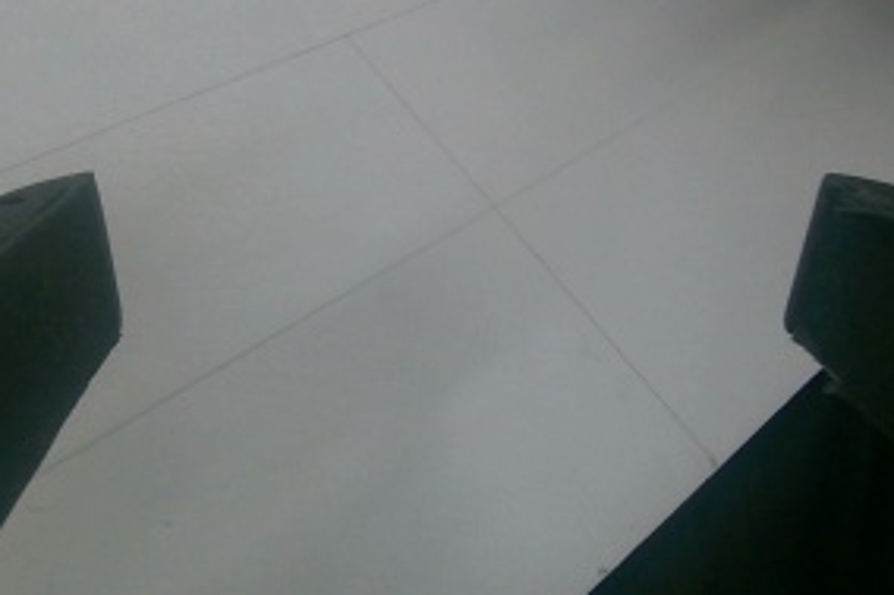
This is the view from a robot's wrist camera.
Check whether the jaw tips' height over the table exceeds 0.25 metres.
No
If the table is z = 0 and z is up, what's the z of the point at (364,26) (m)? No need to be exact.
0.00 metres
